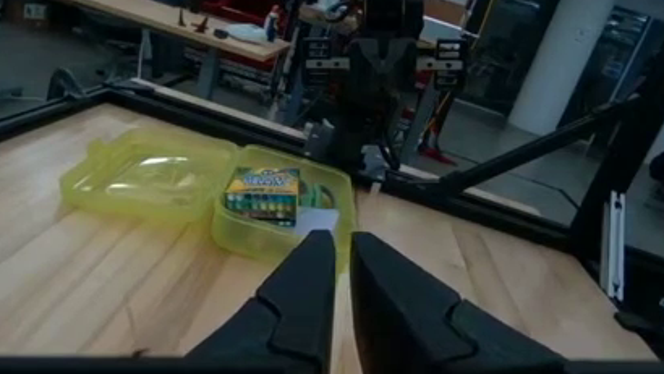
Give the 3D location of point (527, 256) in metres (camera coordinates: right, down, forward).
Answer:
(0.260, 0.093, 0.721)

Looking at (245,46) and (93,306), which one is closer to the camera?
(93,306)

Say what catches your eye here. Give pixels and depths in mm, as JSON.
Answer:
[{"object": "case", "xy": [143, 180], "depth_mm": 556}]

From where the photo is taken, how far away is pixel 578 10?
486.4 centimetres

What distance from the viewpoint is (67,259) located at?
40.2cm

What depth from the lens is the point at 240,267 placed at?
475 millimetres

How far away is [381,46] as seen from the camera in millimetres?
616

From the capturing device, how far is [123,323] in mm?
361

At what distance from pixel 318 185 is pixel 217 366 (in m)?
0.620

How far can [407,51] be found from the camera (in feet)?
2.065

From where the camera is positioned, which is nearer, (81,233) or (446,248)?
(81,233)

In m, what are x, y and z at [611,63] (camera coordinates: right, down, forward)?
(2.632, -1.167, 5.055)

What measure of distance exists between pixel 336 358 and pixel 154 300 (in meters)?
0.145

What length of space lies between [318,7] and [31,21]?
108.35 inches

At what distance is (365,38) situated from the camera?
62.4 centimetres

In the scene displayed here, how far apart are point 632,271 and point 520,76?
186.60 inches

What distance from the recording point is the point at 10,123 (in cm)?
55.5

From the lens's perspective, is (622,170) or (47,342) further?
(622,170)
